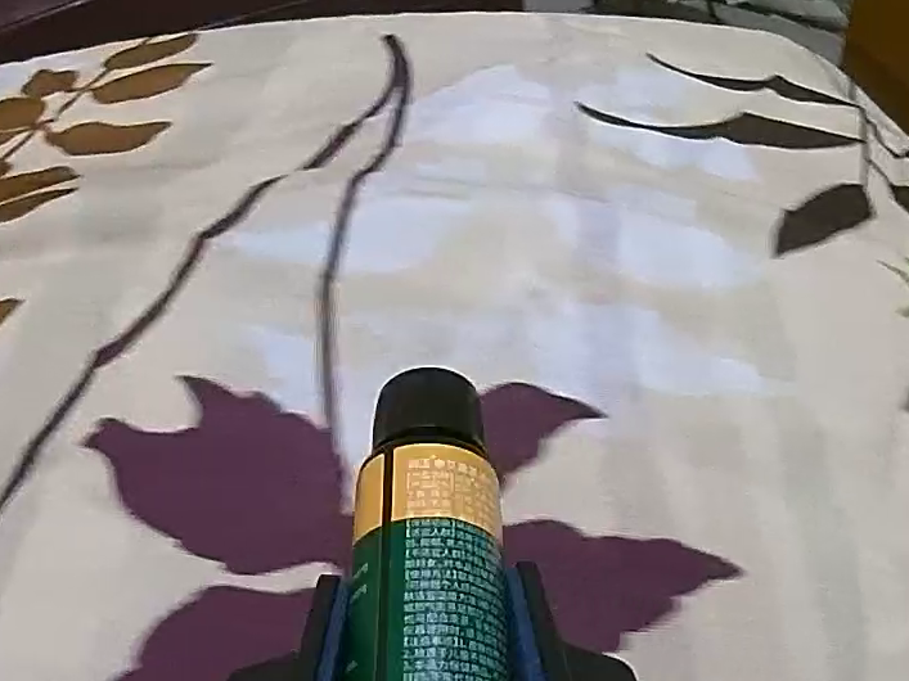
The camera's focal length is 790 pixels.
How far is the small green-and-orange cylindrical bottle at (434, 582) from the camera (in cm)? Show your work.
Physical size ~ 2.2 cm
Edges: (349, 582), (503, 582)
Size in the image = 503 - 349 = 154 px
Depth = focal length * physical size / size in the image = 790 * 2.2 / 154 = 11.3 cm
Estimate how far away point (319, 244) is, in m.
0.210
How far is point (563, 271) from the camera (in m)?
0.200
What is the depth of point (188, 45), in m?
0.365
